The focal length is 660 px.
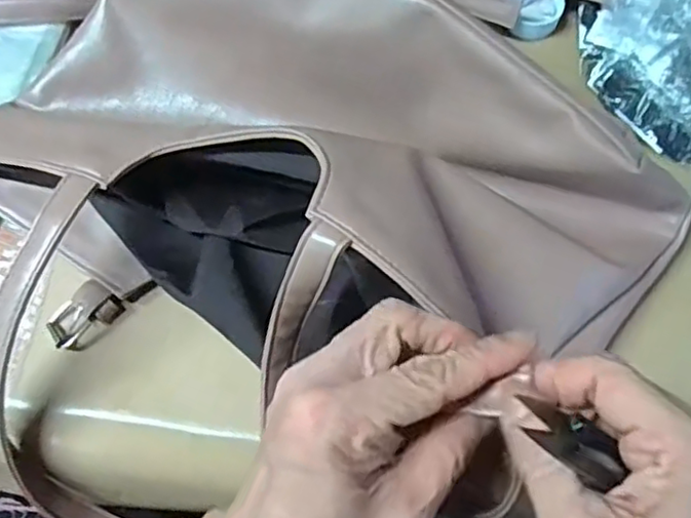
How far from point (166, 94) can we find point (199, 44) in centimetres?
4.2

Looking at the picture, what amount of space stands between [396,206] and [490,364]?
0.10m

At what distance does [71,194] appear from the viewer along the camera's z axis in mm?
345

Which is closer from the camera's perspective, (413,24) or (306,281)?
(306,281)

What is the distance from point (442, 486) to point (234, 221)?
19.7 cm

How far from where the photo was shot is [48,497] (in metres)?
0.41

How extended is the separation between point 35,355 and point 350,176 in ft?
0.71

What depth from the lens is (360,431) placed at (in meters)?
0.23

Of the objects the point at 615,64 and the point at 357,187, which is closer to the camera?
the point at 357,187

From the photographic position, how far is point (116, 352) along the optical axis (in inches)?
15.47

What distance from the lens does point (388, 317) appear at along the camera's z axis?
26.0 cm

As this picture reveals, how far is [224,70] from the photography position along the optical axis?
0.42 m

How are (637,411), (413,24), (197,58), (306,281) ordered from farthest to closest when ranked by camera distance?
(197,58), (413,24), (306,281), (637,411)

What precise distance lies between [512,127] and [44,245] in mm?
259

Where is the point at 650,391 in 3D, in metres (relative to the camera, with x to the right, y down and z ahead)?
(0.102, 0.044, 0.226)

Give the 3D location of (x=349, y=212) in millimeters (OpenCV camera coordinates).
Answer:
(2, -22, 297)

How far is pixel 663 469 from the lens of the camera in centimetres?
21.7

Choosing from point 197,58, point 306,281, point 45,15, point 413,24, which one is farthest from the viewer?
point 45,15

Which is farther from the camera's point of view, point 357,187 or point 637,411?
point 357,187

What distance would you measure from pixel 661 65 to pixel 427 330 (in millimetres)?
279

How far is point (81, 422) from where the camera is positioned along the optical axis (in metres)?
0.38

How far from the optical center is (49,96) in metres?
0.43

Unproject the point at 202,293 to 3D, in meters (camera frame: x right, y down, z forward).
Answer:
(-0.079, 0.018, 0.369)
